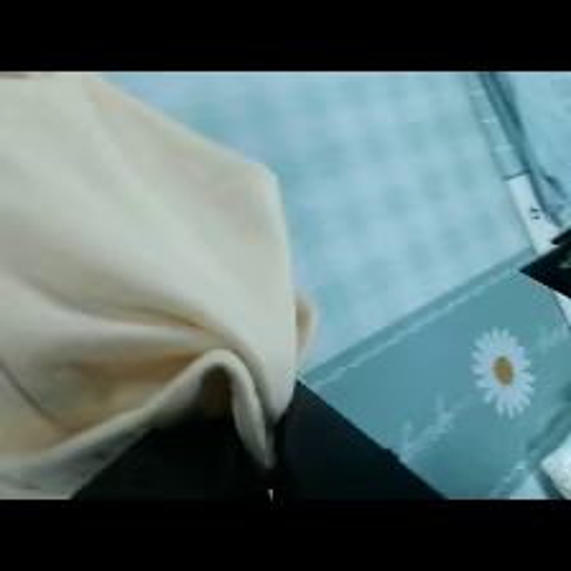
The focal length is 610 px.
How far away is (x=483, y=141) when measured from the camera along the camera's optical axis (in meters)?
0.90

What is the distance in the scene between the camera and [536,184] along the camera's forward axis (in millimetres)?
938

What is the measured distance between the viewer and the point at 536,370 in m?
0.86

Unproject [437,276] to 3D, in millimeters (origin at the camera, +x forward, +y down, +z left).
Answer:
(782, -24, -219)

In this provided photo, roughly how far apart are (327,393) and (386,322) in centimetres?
12.2

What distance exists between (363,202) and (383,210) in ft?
0.11

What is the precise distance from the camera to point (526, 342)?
2.849ft

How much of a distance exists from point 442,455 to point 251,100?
1.532 ft

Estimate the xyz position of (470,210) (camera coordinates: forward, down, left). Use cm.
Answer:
(84.5, -11.8, -28.2)

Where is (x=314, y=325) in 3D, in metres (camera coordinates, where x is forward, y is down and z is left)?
(0.661, 0.032, -0.053)

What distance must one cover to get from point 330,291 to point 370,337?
81 mm

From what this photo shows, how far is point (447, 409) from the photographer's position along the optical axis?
0.75m

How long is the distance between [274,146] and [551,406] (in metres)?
0.53

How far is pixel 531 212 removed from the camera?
91.7 centimetres

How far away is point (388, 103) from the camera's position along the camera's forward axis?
0.80 m

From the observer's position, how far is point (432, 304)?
0.78 m

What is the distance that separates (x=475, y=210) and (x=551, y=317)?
0.696 ft

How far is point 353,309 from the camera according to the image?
701mm
